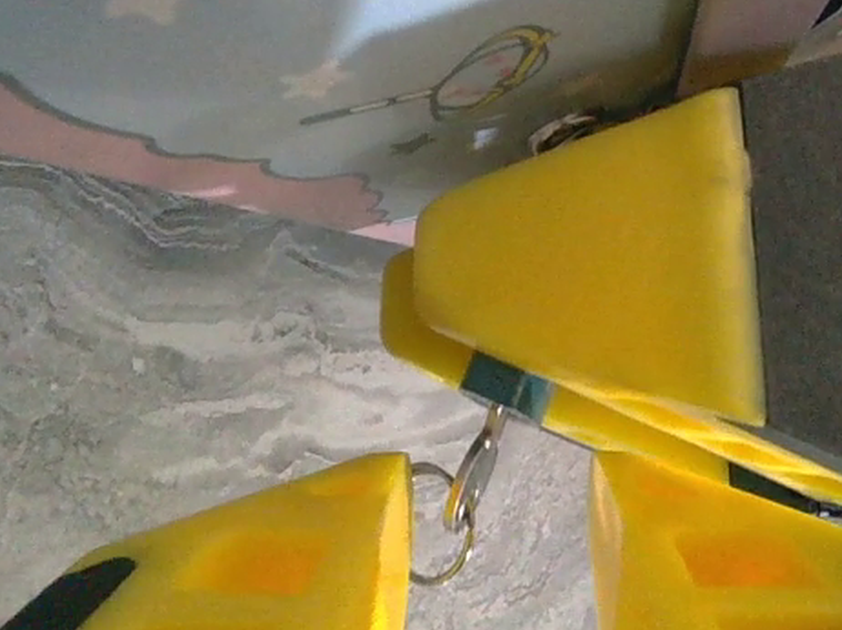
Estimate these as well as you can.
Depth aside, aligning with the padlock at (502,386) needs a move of 0.0 cm right and 1.6 cm up.
